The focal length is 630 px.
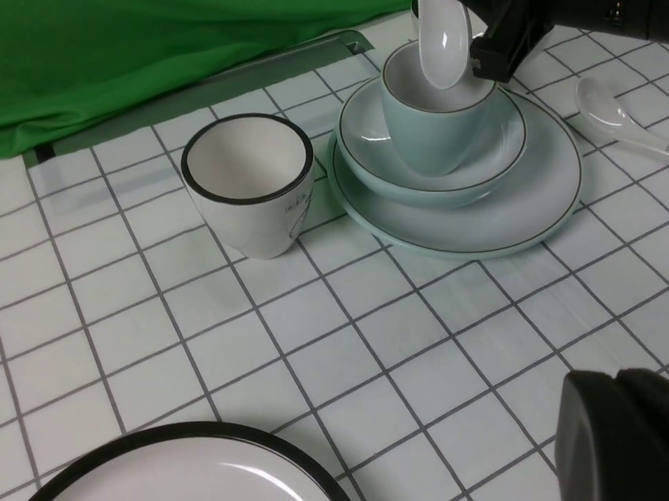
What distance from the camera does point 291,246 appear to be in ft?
1.399

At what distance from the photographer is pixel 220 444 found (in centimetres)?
32.3

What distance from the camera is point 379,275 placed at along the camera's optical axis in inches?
16.08

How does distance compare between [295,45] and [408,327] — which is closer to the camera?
[408,327]

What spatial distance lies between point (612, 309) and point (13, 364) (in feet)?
1.189

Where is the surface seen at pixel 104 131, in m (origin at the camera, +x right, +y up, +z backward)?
(-0.178, 0.092, -0.501)

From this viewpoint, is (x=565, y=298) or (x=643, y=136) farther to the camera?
(x=643, y=136)

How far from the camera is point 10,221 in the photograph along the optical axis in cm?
44.9

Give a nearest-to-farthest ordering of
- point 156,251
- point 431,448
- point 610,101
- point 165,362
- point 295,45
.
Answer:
1. point 431,448
2. point 165,362
3. point 156,251
4. point 610,101
5. point 295,45

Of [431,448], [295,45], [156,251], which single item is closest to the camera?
[431,448]

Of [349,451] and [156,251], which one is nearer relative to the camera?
[349,451]

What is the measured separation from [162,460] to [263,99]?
302 mm

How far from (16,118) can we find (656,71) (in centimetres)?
52.1

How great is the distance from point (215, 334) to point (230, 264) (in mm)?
53

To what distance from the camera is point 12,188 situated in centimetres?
46.7

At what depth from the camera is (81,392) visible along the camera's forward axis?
36.6 centimetres

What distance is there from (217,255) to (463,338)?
0.170m

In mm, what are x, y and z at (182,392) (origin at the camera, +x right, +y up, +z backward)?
(-86, -81, -363)

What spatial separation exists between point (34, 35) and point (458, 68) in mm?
304

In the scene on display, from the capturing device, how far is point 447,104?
410mm

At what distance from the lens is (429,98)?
0.411 meters

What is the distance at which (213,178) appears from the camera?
381 millimetres

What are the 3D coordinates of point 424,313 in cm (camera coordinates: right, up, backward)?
(5.6, -3.9, -38.9)
